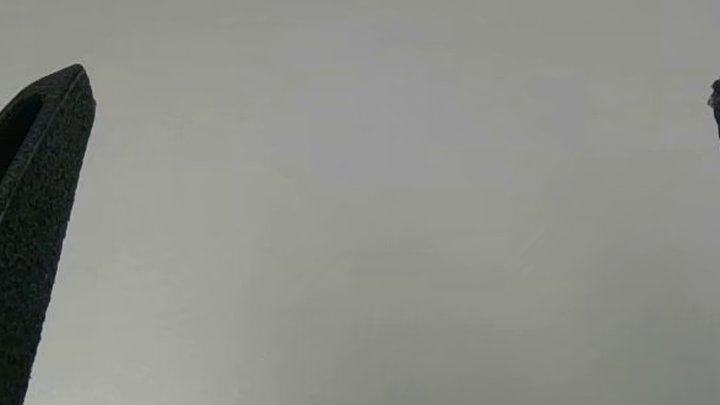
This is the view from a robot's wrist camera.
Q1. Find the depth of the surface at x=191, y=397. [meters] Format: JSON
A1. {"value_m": 0.234}

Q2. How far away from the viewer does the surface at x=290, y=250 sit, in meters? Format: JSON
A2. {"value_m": 0.269}

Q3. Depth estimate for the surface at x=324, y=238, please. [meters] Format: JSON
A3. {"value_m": 0.273}

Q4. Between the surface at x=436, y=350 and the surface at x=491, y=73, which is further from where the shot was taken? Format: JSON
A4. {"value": "surface at x=491, y=73"}

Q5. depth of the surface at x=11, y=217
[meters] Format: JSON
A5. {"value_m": 0.090}

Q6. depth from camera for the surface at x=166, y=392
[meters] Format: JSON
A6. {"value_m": 0.236}

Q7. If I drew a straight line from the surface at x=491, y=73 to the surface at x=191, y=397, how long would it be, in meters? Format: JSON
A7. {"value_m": 0.181}

